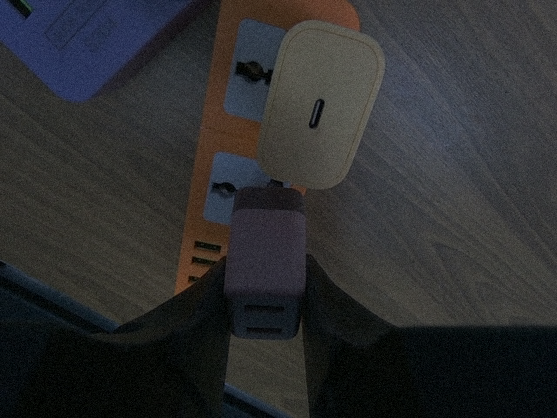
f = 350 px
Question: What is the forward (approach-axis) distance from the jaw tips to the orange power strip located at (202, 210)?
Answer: about 17 mm

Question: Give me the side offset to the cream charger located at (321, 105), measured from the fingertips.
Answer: right: 16 mm

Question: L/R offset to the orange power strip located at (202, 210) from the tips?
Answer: left: 29 mm

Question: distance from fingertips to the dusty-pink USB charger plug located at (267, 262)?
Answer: about 36 mm

